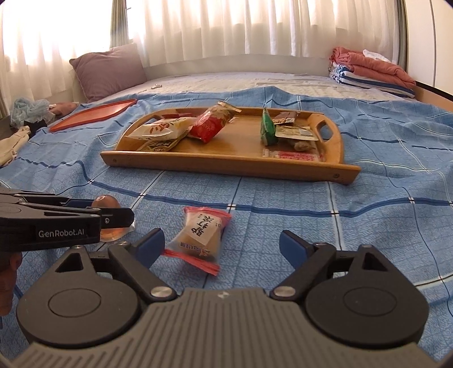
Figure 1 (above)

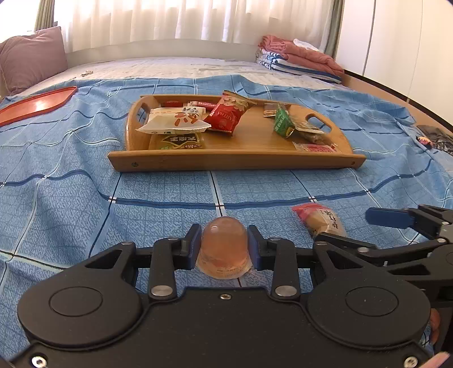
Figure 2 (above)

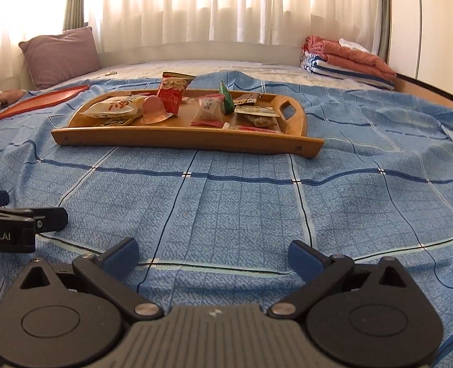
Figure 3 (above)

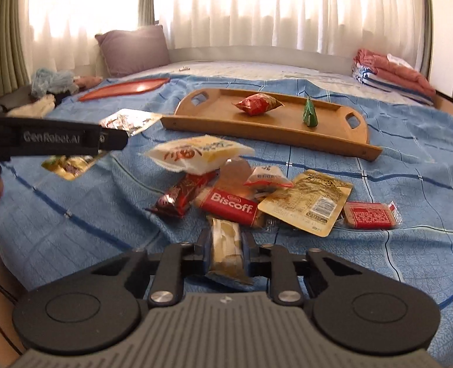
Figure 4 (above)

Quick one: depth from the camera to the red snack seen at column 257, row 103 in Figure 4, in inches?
15.7in
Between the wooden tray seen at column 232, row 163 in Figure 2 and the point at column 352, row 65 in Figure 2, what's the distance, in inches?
60.0in
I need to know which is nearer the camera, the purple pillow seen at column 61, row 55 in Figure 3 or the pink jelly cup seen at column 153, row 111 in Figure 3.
The pink jelly cup
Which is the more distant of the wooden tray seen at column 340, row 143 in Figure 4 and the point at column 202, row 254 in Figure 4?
The wooden tray seen at column 340, row 143 in Figure 4
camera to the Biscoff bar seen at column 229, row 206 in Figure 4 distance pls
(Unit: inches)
7.7in
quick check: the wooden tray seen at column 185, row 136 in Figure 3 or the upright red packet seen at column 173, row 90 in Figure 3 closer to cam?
The wooden tray
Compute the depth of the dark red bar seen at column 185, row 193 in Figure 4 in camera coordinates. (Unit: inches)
8.1in
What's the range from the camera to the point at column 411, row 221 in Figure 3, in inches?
6.8in
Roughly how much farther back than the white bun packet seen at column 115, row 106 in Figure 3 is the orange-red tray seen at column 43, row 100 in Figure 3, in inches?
12.3in
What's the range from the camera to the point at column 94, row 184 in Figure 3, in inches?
8.2in
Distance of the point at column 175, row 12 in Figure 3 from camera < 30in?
No
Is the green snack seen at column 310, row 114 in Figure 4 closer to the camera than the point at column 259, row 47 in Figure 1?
Yes
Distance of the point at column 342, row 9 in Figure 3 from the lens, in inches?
46.6in
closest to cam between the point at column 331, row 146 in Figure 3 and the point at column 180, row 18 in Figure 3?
The point at column 331, row 146 in Figure 3
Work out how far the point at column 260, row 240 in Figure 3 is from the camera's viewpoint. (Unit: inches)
6.3in
